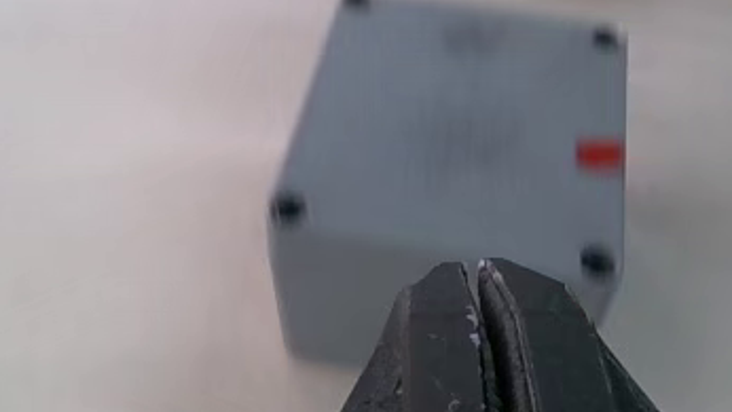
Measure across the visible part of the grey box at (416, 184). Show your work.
Actual span ≈ 7.1 cm
Edges: (283, 165), (620, 215)
Span in pixels = √((620 − 283)² + (215 − 165)²) = 341 px
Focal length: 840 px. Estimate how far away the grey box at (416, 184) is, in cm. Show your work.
Distance from the camera = focal length × actual span / span in pixels = 840 × 7.1 / 341 = 17.5 cm
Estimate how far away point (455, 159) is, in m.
0.178
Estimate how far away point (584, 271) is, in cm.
16.4
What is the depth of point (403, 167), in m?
0.177
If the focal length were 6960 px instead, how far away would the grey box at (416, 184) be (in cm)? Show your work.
Distance from the camera = focal length × actual span / span in pixels = 6960 × 7.1 / 341 = 144.9 cm
